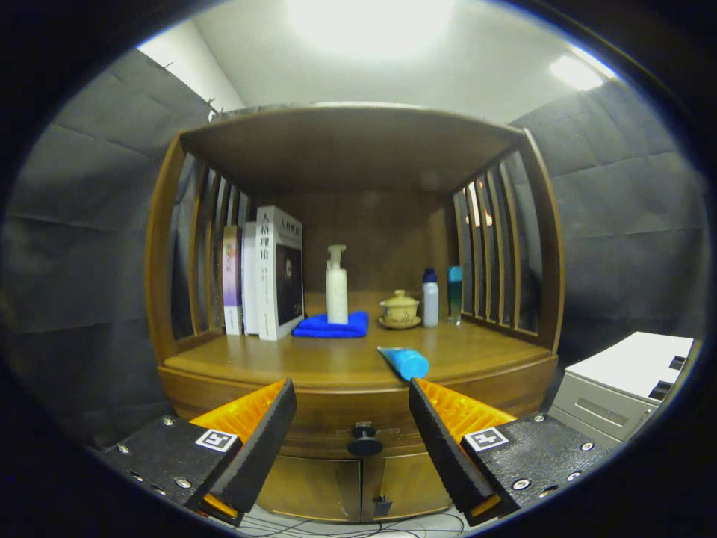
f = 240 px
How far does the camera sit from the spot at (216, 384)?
That's 8.3 in.
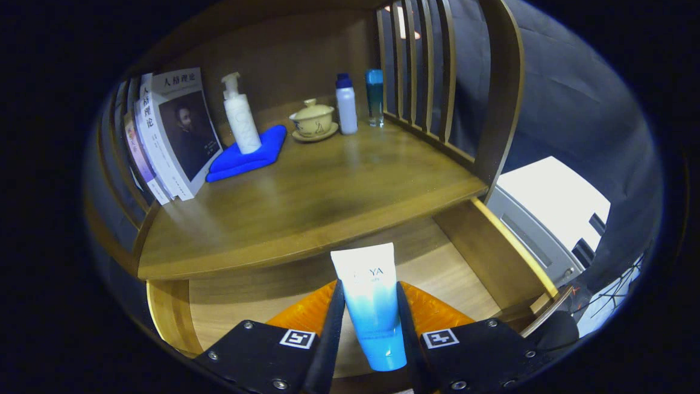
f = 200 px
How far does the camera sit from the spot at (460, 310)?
That's 7.2 in.
